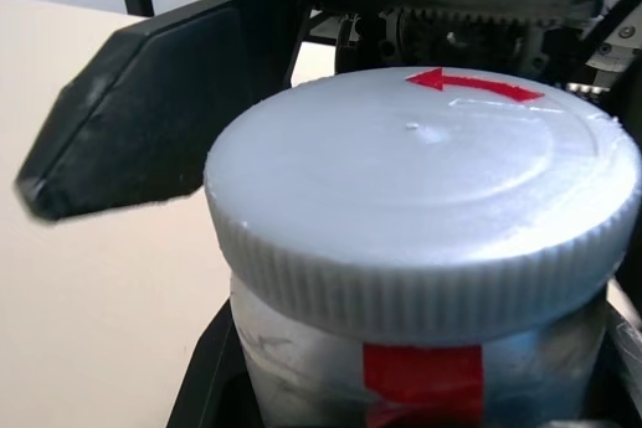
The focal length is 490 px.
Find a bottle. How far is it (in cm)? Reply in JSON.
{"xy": [421, 360], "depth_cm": 6.0}
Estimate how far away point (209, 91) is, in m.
0.106
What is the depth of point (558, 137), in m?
0.070
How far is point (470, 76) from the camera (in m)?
0.089
